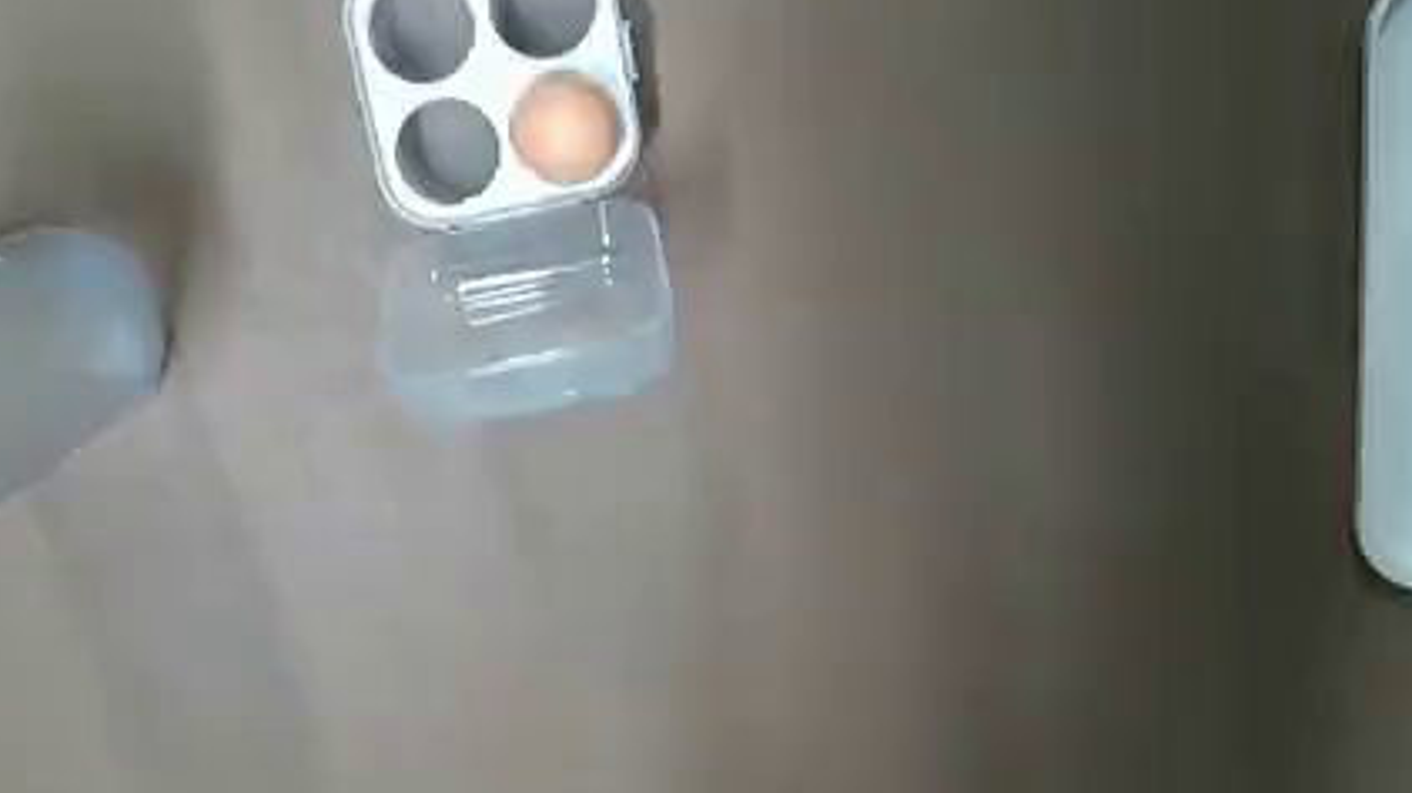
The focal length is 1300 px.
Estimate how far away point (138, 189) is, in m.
0.540
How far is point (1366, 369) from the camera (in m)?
0.539
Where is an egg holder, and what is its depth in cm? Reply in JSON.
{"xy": [530, 306], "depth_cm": 50.7}
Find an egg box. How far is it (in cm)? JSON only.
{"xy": [463, 21], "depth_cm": 50.1}
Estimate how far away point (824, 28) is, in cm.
51.3
